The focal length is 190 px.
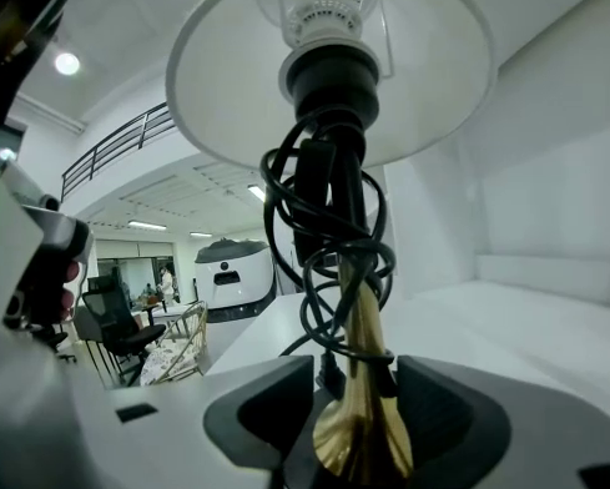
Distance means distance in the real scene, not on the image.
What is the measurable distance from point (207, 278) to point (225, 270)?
135 millimetres

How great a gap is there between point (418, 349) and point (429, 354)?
0.058ft

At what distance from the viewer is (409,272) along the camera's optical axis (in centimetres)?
36.9

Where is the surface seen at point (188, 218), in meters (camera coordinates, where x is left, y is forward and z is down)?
(3.062, 4.794, -0.702)

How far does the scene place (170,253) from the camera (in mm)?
4877

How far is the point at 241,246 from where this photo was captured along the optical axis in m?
1.278

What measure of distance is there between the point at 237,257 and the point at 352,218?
48.20 inches

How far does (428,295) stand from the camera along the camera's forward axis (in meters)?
0.347

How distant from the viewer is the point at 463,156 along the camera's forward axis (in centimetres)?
36.7

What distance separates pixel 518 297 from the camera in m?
0.195

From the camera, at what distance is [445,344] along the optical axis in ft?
0.558

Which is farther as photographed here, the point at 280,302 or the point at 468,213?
the point at 280,302

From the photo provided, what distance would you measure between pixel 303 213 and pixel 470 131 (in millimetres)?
562

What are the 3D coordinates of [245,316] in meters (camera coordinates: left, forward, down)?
(0.401, 1.181, 0.456)

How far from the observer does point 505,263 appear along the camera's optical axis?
26.2 cm

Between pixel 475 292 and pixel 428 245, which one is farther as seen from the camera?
pixel 428 245

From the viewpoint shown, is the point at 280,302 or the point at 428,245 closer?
the point at 428,245

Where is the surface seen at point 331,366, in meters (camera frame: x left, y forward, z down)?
(-0.019, 0.142, 0.104)

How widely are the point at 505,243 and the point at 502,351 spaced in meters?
0.314

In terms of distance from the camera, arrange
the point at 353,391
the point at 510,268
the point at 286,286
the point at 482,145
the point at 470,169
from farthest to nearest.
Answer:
the point at 286,286 → the point at 470,169 → the point at 482,145 → the point at 510,268 → the point at 353,391

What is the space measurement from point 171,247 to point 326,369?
6076 millimetres

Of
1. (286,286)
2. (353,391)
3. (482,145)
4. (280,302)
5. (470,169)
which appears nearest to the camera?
(353,391)

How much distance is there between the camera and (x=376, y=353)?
0.264 feet
